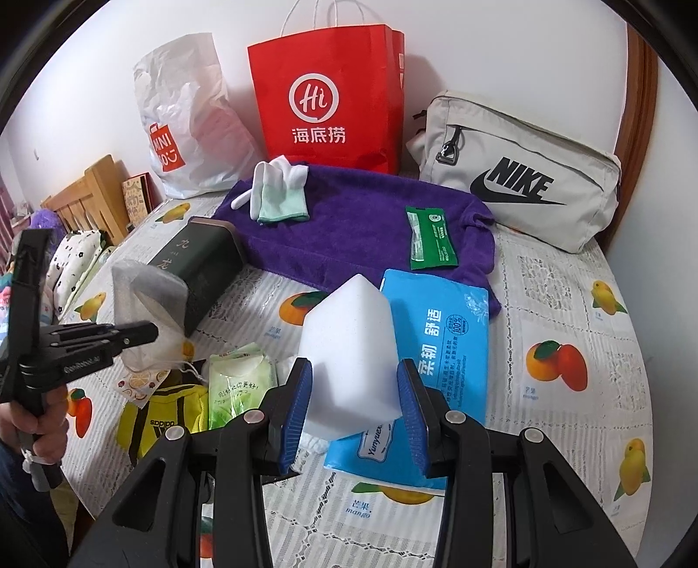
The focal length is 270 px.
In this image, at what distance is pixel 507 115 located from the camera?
27.3cm

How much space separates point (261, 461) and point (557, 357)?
275 millimetres

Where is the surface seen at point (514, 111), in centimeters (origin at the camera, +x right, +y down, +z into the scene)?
(23.0, -26.6, 26.5)

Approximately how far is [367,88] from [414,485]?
43.1 centimetres

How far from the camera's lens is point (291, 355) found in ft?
0.762

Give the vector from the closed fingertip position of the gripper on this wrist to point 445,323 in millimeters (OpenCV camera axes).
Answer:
(60, -19, 45)

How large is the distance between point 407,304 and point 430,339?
0.033m

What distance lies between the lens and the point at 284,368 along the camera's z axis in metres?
0.217

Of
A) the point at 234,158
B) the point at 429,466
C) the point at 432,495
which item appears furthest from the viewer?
the point at 234,158

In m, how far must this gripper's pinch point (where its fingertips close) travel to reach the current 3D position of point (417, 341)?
0.056

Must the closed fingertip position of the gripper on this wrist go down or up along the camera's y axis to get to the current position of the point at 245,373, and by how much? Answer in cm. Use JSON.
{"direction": "down", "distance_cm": 2.0}

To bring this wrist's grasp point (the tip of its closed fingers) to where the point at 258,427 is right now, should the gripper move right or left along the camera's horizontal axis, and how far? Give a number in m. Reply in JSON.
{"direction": "left", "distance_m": 0.029}

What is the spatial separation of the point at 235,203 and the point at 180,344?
0.210 meters

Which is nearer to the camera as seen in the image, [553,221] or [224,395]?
[224,395]

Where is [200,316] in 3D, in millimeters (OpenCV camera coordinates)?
(-165, 21, 254)

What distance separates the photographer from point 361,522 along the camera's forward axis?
0.138 metres

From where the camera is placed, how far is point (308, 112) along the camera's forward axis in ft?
1.132

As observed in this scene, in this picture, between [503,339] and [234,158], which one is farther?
[234,158]

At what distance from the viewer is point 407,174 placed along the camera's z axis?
0.465 metres

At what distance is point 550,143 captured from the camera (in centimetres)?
25.9

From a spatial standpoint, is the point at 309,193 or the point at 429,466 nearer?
the point at 429,466

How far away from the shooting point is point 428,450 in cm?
6.5

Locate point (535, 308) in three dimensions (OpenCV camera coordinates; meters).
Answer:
(0.200, 0.012, 0.250)

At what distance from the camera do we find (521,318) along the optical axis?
24.2cm

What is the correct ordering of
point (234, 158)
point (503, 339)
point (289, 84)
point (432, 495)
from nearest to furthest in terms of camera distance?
1. point (432, 495)
2. point (503, 339)
3. point (289, 84)
4. point (234, 158)

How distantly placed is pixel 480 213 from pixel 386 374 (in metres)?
0.281

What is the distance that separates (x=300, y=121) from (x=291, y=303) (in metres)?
0.304
